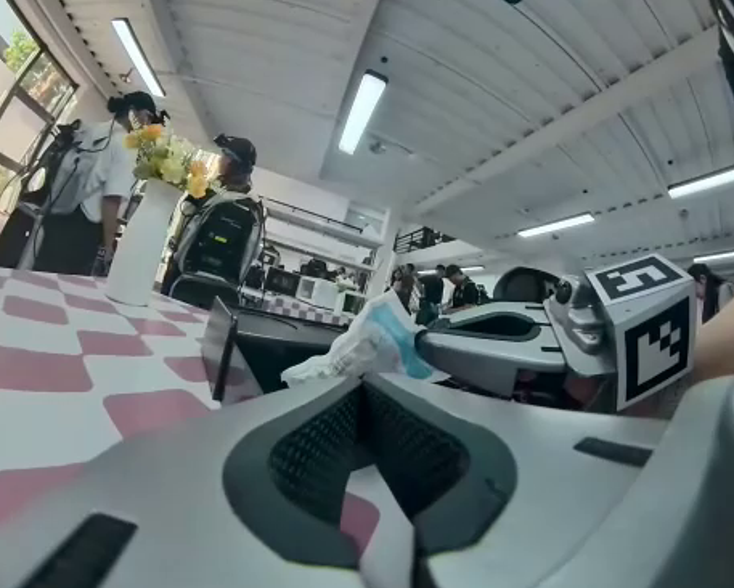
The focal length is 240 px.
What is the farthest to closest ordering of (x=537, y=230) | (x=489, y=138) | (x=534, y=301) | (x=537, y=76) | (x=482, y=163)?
(x=537, y=230) > (x=482, y=163) > (x=489, y=138) > (x=537, y=76) > (x=534, y=301)

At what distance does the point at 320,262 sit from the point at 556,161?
12.027 ft

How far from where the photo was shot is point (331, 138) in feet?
8.83

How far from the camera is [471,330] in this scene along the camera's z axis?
201 mm

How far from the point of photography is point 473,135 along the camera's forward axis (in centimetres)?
220.0

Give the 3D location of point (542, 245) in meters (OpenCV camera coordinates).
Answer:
(3.790, -0.929, 4.490)

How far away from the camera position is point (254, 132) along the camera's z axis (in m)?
2.92

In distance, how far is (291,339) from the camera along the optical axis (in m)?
0.27

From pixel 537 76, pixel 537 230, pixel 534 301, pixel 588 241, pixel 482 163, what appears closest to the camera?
pixel 534 301

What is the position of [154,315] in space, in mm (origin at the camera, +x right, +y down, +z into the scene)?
(-382, 55, 364)

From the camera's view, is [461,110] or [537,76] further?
[461,110]

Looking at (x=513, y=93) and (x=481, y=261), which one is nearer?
(x=513, y=93)

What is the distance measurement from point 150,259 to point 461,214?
4.59 metres

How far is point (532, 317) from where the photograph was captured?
18.2 cm

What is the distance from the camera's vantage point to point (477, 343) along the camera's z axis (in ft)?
0.55

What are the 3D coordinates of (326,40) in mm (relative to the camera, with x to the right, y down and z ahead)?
(-358, -2125, 1366)

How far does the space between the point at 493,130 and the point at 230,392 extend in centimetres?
297.2

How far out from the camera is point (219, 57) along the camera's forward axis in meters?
1.58

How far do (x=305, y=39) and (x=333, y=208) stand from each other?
3066mm

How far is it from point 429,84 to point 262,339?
250.7 centimetres

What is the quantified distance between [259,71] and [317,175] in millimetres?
2181

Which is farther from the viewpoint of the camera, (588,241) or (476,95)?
(588,241)

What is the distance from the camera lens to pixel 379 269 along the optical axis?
13.187 ft
